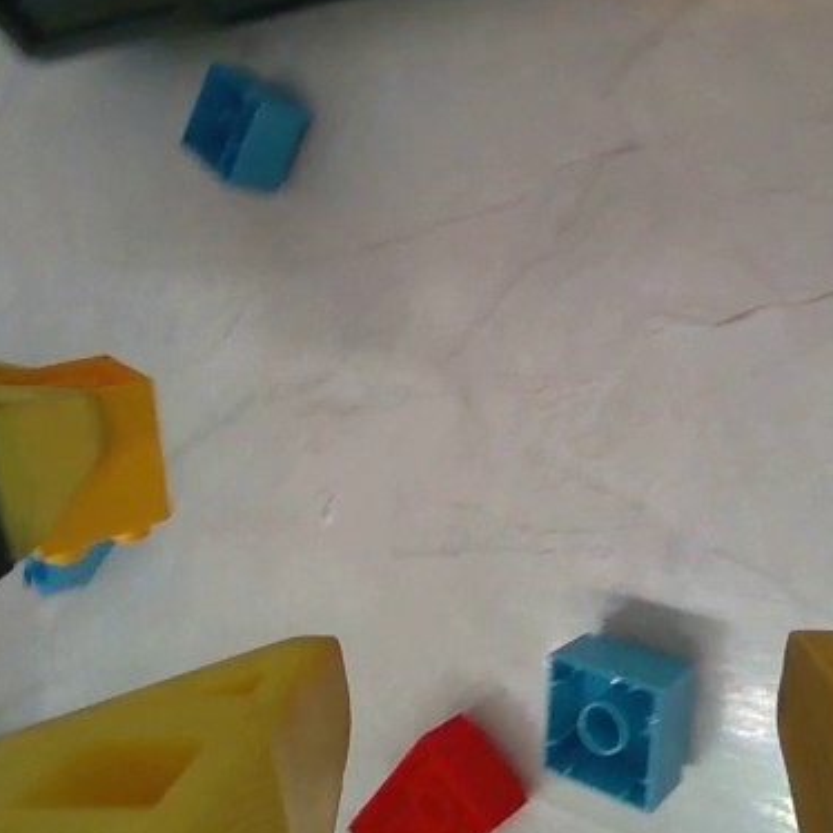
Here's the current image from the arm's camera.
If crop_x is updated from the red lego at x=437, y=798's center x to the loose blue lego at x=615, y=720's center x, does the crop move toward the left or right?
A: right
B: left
A: right
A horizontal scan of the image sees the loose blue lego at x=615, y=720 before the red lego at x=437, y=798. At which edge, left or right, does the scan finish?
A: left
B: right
A: left
